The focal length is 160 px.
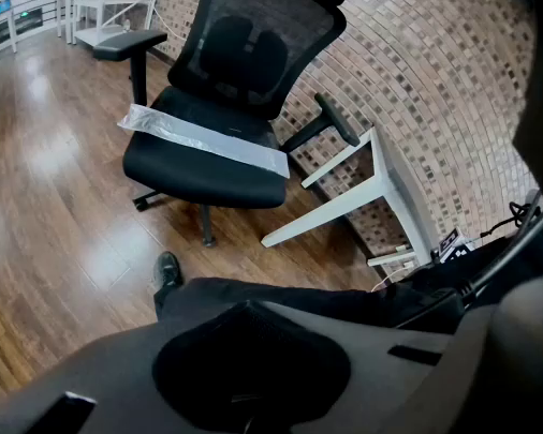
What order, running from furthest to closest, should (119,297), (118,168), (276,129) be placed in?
1. (276,129)
2. (118,168)
3. (119,297)

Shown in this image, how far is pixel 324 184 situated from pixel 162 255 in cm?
127.3

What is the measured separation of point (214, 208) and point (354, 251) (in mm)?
1396

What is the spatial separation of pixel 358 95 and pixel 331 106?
0.690 meters

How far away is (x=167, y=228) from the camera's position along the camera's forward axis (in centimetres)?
67.3

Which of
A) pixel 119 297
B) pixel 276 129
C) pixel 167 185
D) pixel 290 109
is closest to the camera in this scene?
pixel 167 185

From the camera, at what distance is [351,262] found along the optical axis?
1.453m

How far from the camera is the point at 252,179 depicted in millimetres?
464

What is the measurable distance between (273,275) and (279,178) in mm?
628

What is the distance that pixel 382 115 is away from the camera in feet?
2.746

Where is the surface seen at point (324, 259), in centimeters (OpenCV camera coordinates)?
(42.2, 33.6, 124.5)

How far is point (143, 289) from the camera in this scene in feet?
1.716

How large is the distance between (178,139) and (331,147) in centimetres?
107.5

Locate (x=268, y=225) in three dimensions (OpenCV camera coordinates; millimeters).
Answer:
(-17, 55, 1041)

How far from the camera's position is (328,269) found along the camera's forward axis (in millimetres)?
1238

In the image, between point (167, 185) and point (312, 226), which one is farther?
point (312, 226)

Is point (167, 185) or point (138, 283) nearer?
point (167, 185)

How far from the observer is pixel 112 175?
1.862 ft

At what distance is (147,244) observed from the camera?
0.595 metres

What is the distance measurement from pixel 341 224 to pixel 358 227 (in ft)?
0.531

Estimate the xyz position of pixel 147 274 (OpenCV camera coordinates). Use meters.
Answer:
(-0.528, 0.255, 0.555)

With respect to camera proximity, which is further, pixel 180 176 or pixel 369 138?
pixel 369 138

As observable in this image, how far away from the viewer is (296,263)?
42.29 inches
